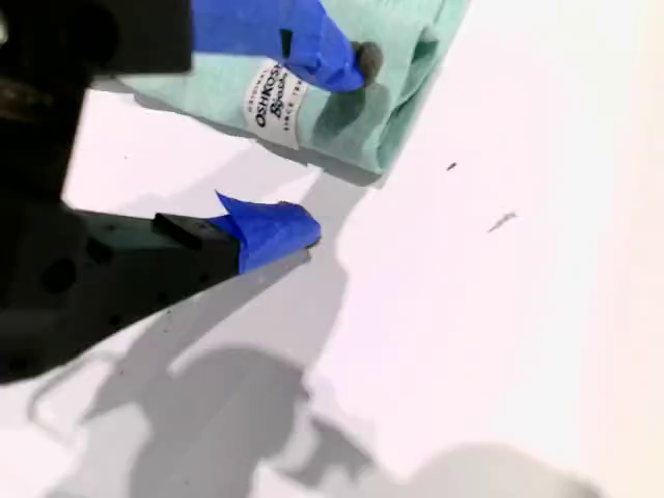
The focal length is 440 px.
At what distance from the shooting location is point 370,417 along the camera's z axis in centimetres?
11.4

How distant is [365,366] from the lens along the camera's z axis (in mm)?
119

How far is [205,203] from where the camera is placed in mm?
151

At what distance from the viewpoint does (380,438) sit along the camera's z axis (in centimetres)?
11.2

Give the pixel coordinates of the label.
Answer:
(272, 102)

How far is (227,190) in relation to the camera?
150mm

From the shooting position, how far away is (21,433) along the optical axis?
14.0 centimetres

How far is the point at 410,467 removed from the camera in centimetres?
10.8
